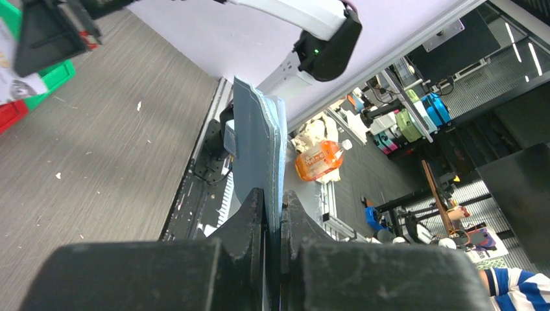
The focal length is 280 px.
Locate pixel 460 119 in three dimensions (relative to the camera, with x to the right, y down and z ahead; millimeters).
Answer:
(2881, -587, 4316)

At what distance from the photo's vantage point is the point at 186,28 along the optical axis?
79.5 centimetres

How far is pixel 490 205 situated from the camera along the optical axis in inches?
131.11

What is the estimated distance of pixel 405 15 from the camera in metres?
0.748

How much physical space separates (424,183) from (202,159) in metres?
6.310

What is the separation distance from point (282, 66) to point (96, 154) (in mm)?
380

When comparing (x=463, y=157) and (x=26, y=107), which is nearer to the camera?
(x=26, y=107)

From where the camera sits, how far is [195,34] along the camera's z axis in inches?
31.75

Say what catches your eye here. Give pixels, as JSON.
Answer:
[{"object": "card holder", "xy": [253, 139]}]

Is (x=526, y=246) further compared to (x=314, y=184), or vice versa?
(x=526, y=246)

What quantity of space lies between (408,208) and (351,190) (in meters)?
1.211

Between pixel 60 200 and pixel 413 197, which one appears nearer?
pixel 60 200

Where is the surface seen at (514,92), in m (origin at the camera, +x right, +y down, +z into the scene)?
(3.410, -0.915, 3.939)

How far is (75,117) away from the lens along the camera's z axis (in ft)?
1.673

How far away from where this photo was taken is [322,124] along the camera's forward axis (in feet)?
3.548

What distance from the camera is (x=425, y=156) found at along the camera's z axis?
4.961 m

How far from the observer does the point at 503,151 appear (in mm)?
4058

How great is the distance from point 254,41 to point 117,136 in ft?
1.544
